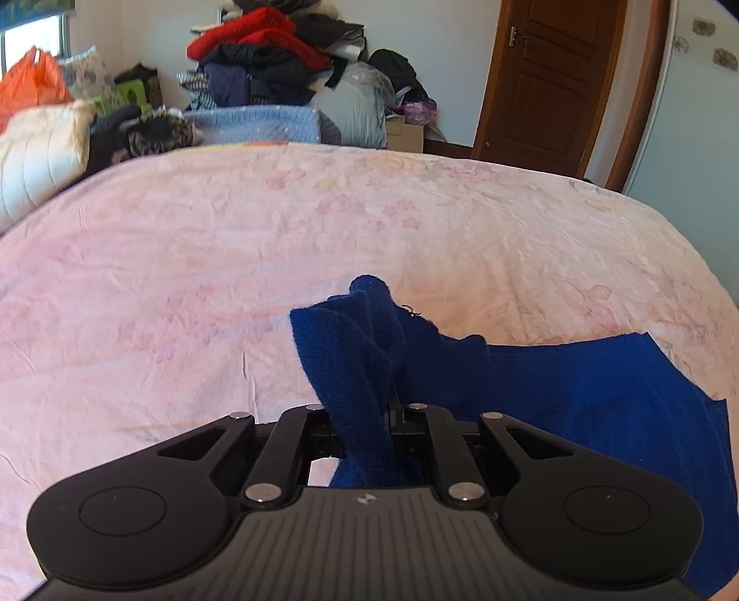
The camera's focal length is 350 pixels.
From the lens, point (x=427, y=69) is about 174 cm away.
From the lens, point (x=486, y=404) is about 20 cm away.
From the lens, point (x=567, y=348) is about 26 cm away.
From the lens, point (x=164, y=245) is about 32 cm away.
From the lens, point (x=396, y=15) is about 150 cm away.
